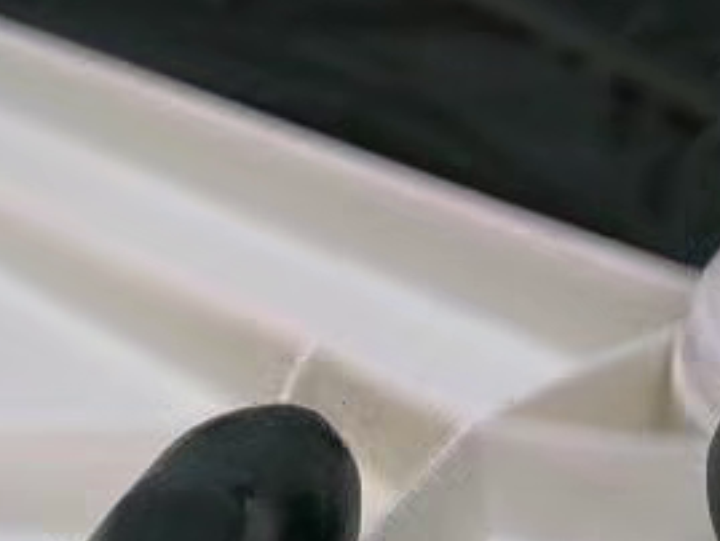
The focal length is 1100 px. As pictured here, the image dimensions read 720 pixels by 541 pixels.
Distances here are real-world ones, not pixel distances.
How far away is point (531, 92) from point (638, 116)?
0.118 ft

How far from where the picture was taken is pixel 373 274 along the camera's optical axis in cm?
25.7

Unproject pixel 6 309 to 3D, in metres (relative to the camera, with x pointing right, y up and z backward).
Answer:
(-0.077, -0.009, -0.250)

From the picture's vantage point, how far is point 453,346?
9.01 inches

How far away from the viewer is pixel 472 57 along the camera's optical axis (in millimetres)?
365

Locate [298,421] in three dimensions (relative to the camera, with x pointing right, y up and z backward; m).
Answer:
(-0.005, -0.013, -0.094)

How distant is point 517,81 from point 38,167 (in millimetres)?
144

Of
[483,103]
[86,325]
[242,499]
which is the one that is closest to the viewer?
[242,499]

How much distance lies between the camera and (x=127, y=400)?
0.22 meters

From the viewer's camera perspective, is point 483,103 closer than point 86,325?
No

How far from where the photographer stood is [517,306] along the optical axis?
0.750 ft

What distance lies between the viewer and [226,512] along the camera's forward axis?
7.5 centimetres

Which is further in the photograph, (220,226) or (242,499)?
(220,226)

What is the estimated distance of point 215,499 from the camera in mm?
76

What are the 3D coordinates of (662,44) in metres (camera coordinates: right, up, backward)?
(0.098, 0.073, -0.357)

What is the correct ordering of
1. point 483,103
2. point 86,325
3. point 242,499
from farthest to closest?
point 483,103 → point 86,325 → point 242,499

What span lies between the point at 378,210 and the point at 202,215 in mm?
55

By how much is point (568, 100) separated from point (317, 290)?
4.74 inches

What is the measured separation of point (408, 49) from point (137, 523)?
31.8 centimetres

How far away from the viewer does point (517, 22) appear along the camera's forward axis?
383 mm

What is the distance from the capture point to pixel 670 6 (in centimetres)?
38.0
